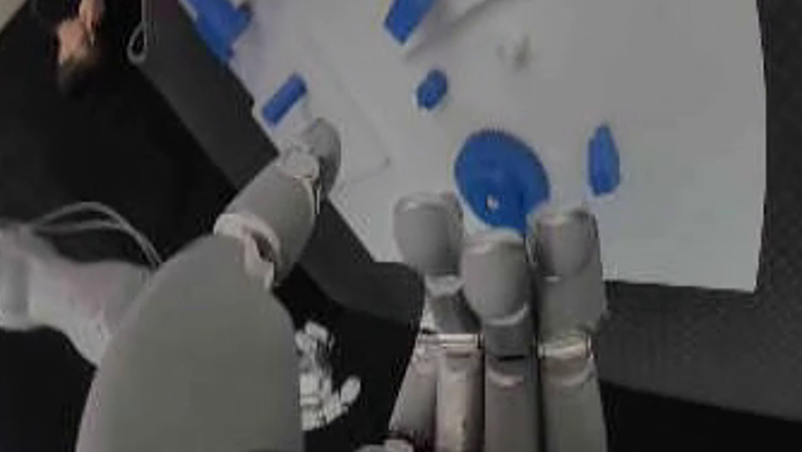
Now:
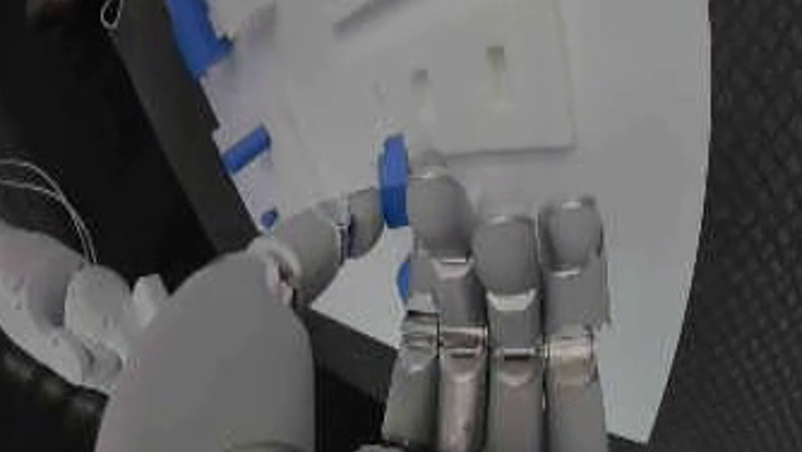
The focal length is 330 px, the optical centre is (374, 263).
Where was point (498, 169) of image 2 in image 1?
[532, 3]
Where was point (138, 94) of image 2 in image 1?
[177, 114]
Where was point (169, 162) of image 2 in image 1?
[218, 167]
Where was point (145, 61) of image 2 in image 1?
[176, 76]
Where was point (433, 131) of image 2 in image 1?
out of view
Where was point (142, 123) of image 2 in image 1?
[186, 139]
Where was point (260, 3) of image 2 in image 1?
out of view
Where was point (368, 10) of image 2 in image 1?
out of view
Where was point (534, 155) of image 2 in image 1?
out of view
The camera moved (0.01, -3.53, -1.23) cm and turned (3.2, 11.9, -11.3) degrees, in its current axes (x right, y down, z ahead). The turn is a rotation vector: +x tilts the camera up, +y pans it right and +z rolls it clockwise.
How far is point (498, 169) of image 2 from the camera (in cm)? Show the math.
Match in image 1: (532, 3)
Lens distortion: too large to triangulate
Depth ~ 14.6 cm
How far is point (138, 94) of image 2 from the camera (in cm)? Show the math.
Match in image 1: (177, 114)
Lens distortion: too large to triangulate
Depth ~ 50.1 cm
